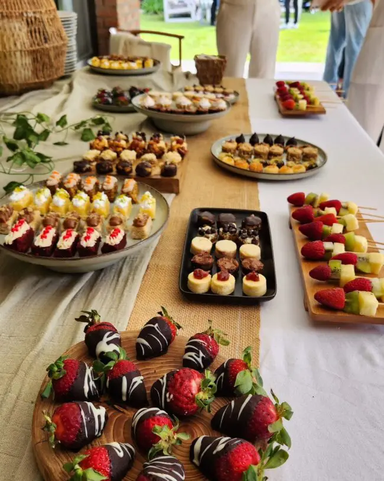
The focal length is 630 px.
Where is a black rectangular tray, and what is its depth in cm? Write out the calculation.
Pixel: (240, 274)
Endpoints: (182, 255), (273, 267)
Apparent size = √((273 − 182)² + (267 − 255)²) = 92 px
True size ≈ 14.0 cm
Distance = focal length × true size ÷ apparent size = 630 × 14.0 ÷ 92 = 95.9 cm
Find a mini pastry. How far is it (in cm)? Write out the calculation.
Pixel: (19, 236)
Endpoints: (12, 249), (27, 222)
Apparent size = √((27 − 12)² + (249 − 222)²) = 31 px
True size ≈ 4.5 cm
Distance = focal length × true size ÷ apparent size = 630 × 4.5 ÷ 31 = 91.5 cm
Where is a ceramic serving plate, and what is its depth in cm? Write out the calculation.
Pixel: (263, 175)
Endpoints: (212, 155), (323, 165)
Apparent size = √((323 − 212)² + (165 − 155)²) = 111 px
True size ≈ 23.1 cm
Distance = focal length × true size ÷ apparent size = 630 × 23.1 ÷ 111 = 131.1 cm
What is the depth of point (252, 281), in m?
0.921
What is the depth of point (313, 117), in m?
1.726
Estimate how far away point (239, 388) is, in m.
0.711
